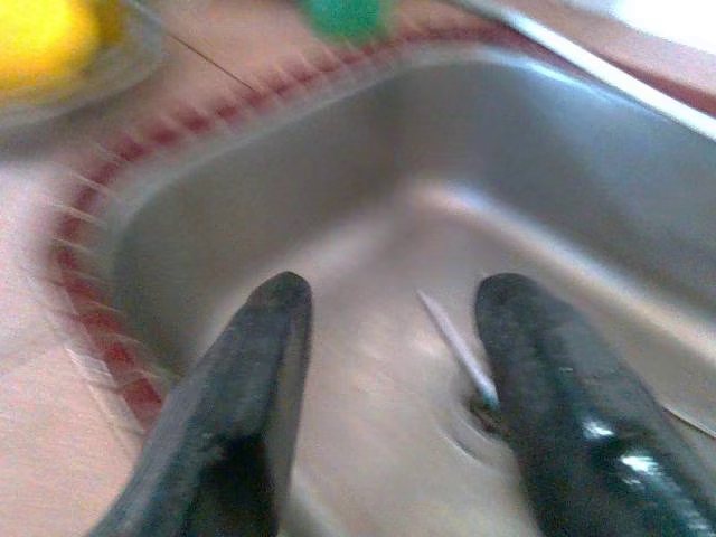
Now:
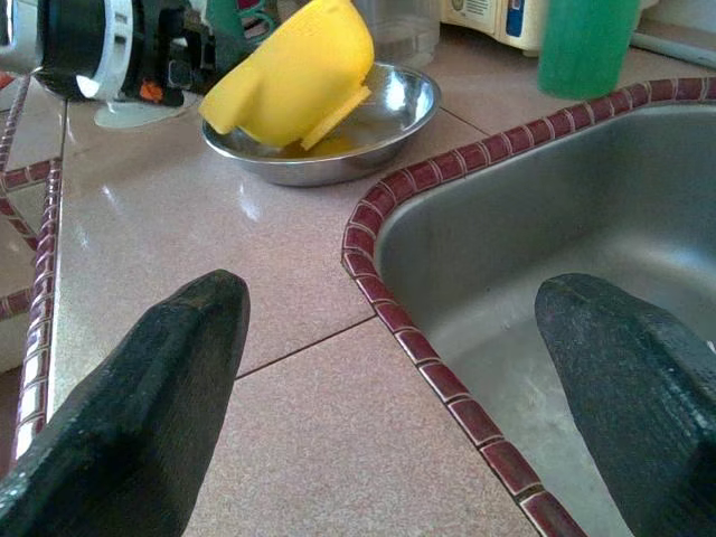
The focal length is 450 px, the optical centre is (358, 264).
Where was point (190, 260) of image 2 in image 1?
out of view
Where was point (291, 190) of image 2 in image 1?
out of view
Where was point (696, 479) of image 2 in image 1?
on the gripper
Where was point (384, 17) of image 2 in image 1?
out of view
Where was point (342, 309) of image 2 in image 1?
[17, 324]
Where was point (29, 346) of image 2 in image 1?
out of view
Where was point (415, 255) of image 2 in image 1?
[177, 231]
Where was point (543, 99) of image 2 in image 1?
[317, 39]
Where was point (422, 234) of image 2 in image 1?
[179, 205]
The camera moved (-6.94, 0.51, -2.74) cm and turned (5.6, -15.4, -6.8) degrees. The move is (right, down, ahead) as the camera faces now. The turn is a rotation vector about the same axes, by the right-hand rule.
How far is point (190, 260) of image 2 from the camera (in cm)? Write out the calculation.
In image 1: out of view, so can't triangulate
Estimated depth ≈ 24.7 cm
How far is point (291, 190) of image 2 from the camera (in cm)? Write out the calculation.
In image 1: out of view, so can't triangulate
Estimated depth ≈ 28.7 cm
